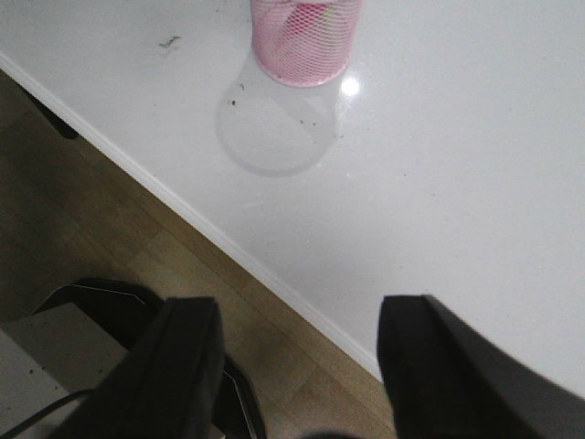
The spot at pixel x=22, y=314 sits 1.060 m from the camera.
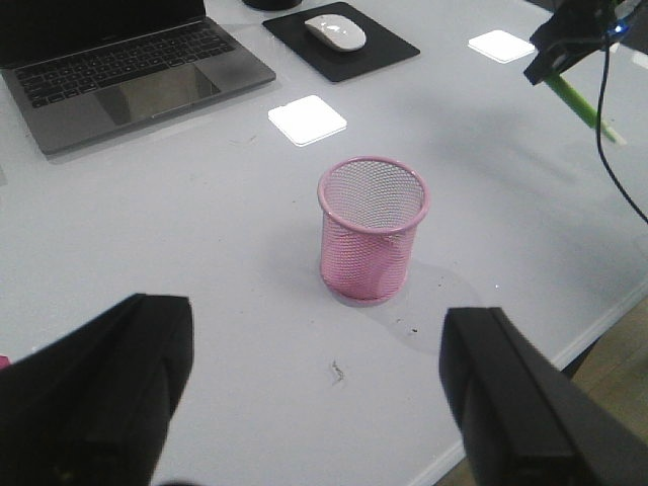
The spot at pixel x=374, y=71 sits 0.704 m from the camera.
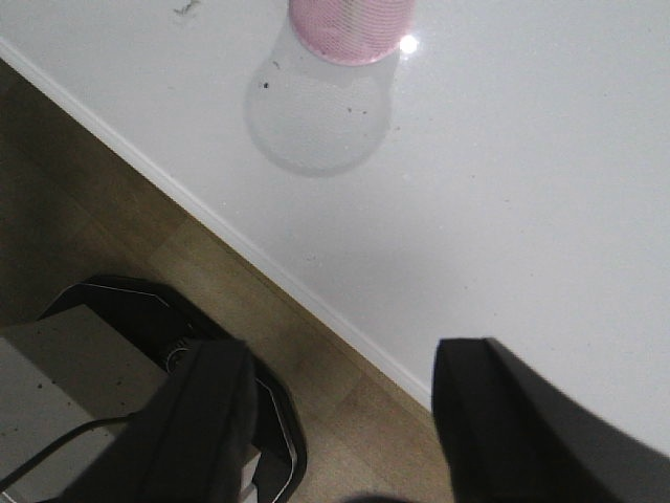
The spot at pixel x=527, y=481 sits 0.076 m from the camera.
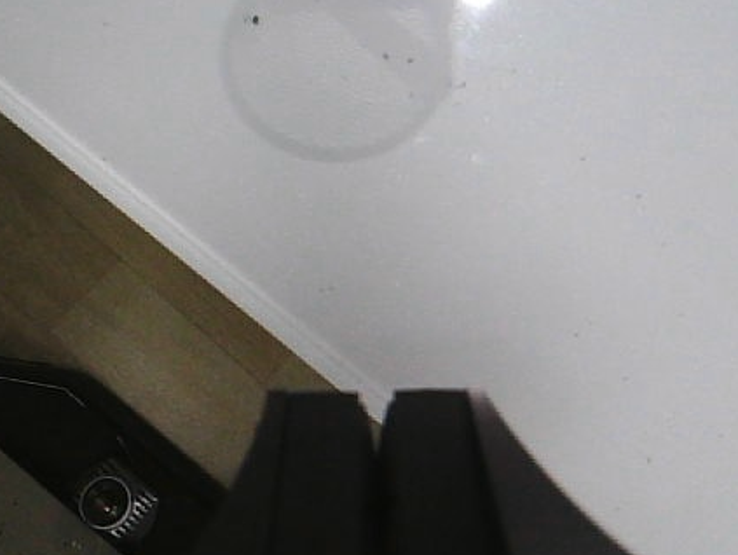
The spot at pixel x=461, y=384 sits 0.315 m from the camera.
